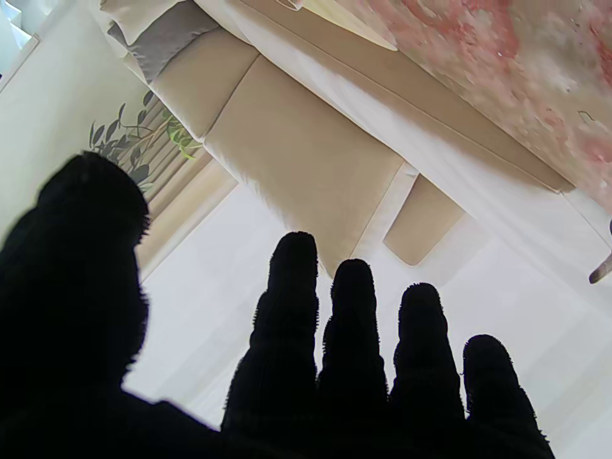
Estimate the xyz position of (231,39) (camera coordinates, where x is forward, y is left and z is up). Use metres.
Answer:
(0.749, 0.153, 0.398)

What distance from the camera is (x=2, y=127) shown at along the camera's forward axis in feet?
3.126

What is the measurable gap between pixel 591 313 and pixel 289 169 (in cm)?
49.6

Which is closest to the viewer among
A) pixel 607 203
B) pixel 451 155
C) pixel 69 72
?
pixel 607 203

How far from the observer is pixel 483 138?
512 mm

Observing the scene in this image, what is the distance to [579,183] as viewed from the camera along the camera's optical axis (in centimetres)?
43.1

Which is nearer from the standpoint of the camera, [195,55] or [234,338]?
[234,338]

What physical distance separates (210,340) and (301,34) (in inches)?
23.64

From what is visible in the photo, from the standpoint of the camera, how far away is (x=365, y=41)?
63.8 cm

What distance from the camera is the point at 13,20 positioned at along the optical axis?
2099 mm

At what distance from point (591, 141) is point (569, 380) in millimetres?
299

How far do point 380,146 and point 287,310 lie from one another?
1.705ft

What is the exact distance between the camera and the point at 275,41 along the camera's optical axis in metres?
0.711

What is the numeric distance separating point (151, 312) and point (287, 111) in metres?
0.441

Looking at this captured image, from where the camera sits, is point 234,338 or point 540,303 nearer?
point 540,303

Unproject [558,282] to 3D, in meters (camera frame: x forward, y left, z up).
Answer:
(0.438, -0.340, -0.071)

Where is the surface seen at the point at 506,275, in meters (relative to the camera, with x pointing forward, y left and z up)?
(0.463, -0.281, -0.064)

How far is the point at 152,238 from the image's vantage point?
68.6 centimetres

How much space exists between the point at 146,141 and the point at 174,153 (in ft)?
0.268

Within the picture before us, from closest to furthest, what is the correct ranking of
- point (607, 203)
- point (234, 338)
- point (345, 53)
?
point (607, 203) < point (234, 338) < point (345, 53)

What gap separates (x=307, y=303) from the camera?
97 mm

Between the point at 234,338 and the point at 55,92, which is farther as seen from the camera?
the point at 55,92

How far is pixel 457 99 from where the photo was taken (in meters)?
0.542
